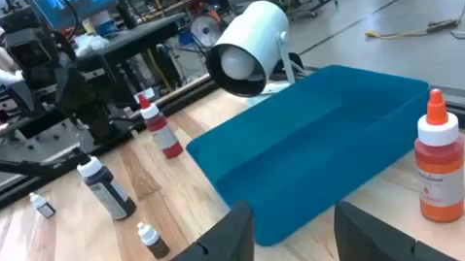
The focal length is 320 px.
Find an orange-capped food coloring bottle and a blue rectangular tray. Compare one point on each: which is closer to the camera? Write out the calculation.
Orange-capped food coloring bottle: pixel (440, 144), depth: about 23.1 cm
Blue rectangular tray: pixel (299, 150), depth: about 44.2 cm
Comparison: 23.1 < 44.2
Closer: orange-capped food coloring bottle
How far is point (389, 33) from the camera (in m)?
3.065
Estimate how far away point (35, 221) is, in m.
0.538
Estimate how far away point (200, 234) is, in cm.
37.1
